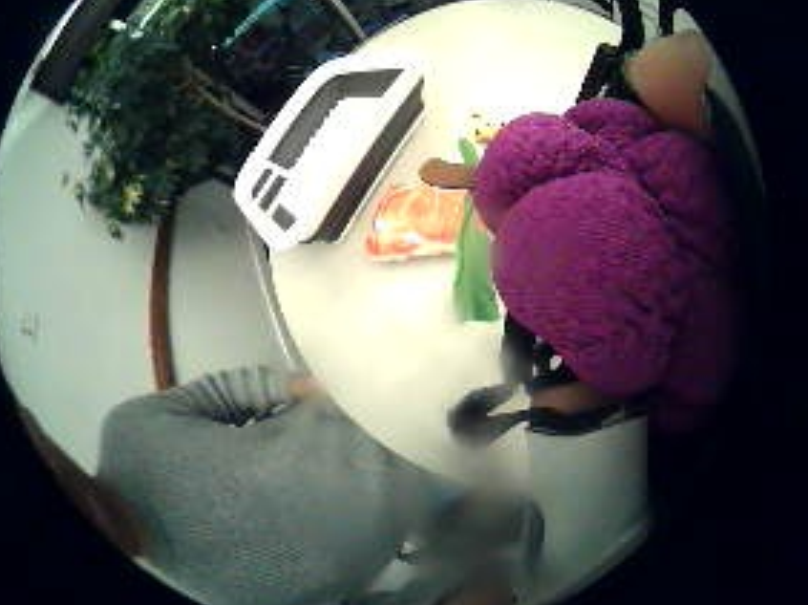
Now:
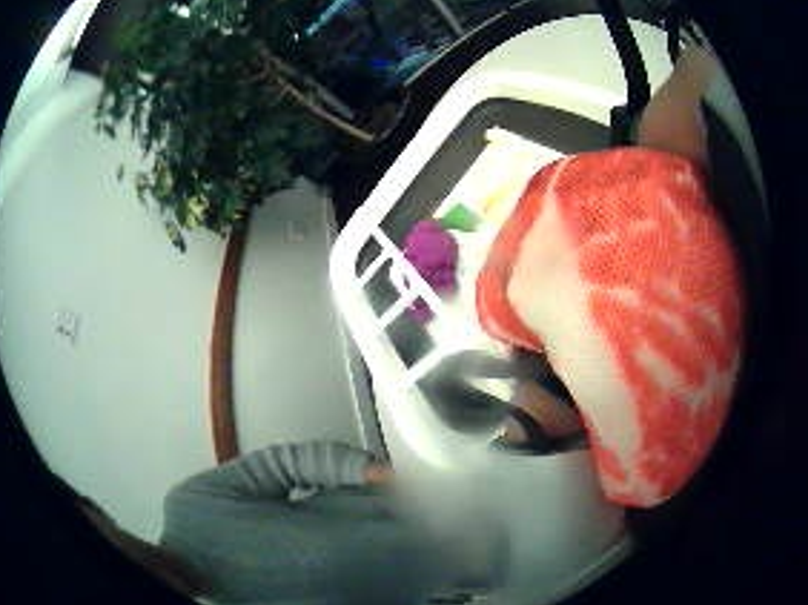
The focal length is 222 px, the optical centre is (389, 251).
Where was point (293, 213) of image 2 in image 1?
[215, 215]
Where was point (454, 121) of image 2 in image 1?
[310, 94]
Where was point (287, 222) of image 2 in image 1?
[210, 223]
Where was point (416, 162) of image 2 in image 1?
[287, 120]
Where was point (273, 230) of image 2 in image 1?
[198, 230]
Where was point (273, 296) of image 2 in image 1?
[203, 288]
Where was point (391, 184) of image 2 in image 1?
[273, 133]
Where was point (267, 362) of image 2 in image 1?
[205, 346]
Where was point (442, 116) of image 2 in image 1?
[302, 91]
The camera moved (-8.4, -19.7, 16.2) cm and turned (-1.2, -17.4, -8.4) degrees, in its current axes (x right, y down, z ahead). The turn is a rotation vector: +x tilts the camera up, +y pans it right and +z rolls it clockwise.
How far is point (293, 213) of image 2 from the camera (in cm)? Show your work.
Same point in image 1: (215, 215)
Lens distortion: too large to triangulate
Depth by eye ≈ 168.8 cm
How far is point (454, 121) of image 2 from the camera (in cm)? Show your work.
Same point in image 1: (310, 94)
Lens distortion: too large to triangulate
Depth by eye ≈ 27.5 cm
